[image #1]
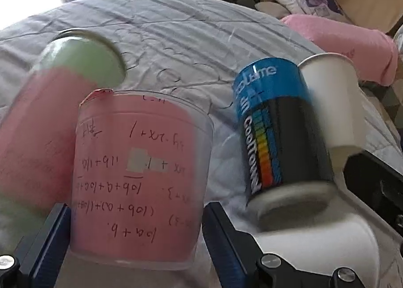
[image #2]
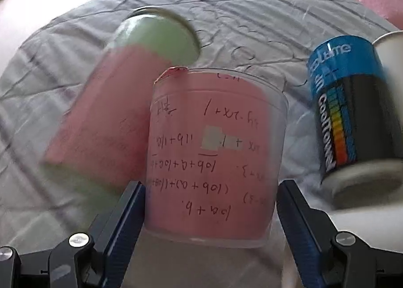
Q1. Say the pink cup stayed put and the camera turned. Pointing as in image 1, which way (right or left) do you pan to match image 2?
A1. left

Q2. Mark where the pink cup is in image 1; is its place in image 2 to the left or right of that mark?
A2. right

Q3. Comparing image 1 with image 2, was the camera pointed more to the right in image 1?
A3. yes

